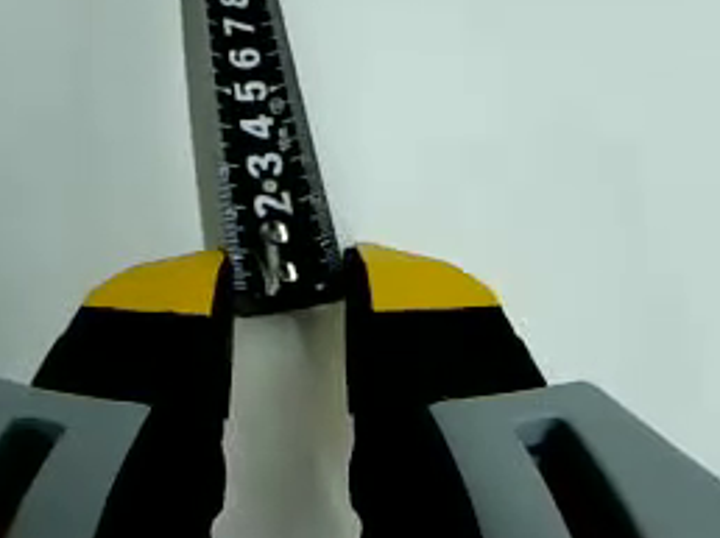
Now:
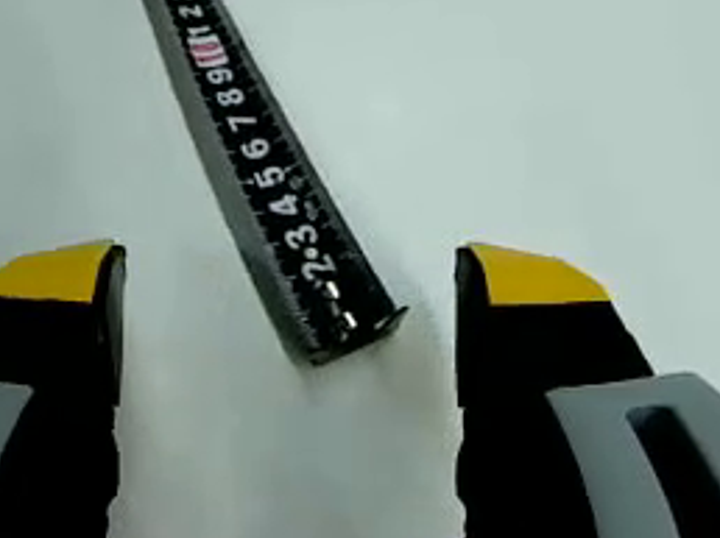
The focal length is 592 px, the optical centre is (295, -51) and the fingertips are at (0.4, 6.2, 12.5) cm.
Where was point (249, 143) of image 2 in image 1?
[239, 51]
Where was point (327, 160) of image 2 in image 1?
[316, 90]
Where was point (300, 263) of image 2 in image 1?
[254, 194]
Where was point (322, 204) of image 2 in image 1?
[297, 135]
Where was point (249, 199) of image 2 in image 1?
[221, 109]
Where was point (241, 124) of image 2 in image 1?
[237, 29]
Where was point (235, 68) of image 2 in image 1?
out of view
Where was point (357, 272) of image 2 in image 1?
[313, 219]
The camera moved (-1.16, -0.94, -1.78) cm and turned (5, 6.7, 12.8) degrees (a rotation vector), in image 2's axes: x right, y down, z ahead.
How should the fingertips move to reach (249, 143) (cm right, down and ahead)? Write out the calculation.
Same point in image 1: (239, 51)
Lens distortion: small
Corrected for the turn = (239, 51) rotated by (-5, -6.7, -12.8) degrees = (198, 125)
Disparity in x = 198 - 249 = -51 px
Pixels from centre = 198 - 295 = -97 px
Depth = (focal length * move right - pixels from centre * move ahead) / disparity = (592 * (-1.16) - (-97) * (-1.78)) / (-51) = (-686.72 - 172.66) / (-51) = -859.38 / (-51) = 16.9 cm
Right of the camera ≈ -1.3 cm
Down from the camera ≈ 5.8 cm
From the fingertips = (right, down, depth) - fingertips = (-1.3, 5.8, 16.9) - (0.4, 6.2, 12.5) = (-1.7, -0.4, 4.4) cm
Between the fingers? no
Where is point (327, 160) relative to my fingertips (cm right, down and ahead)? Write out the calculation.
Same point in image 1: (316, 90)
Lens distortion: small
Corrected for the turn = (316, 90) rotated by (-5, -6.7, -12.8) degrees = (284, 145)
Disparity in x = 284 - 327 = -43 px
Pixels from centre = 284 - 295 = -11 px
Depth = (focal length * move right - pixels from centre * move ahead) / disparity = (592 * (-1.16) - (-11) * (-1.78)) / (-43) = (-686.72 - 19.58) / (-43) = -706.3 / (-43) = 16.4 cm
Right of the camera ≈ 1.0 cm
Down from the camera ≈ 6.1 cm
From the fingertips = (right, down, depth) - fingertips = (1.0, 6.1, 16.4) - (0.4, 6.2, 12.5) = (0.6, -0.1, 3.9) cm
Between the fingers? no
